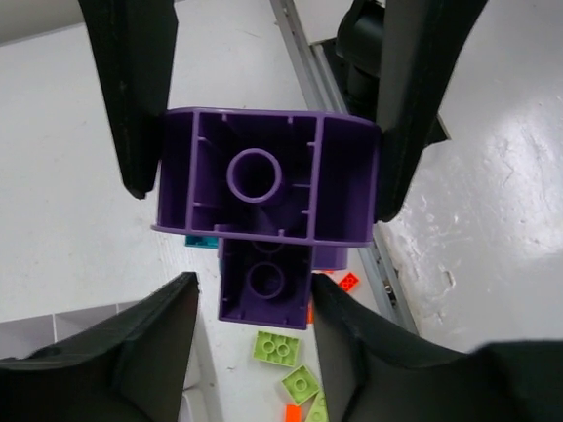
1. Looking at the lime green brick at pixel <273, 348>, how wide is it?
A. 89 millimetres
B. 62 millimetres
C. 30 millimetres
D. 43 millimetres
C
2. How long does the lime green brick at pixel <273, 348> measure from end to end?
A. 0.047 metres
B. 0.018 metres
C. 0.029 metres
A
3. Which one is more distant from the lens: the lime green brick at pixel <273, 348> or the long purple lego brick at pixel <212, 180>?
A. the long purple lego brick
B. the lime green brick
B
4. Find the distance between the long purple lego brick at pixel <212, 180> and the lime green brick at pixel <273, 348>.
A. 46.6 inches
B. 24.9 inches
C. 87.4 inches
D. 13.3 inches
D
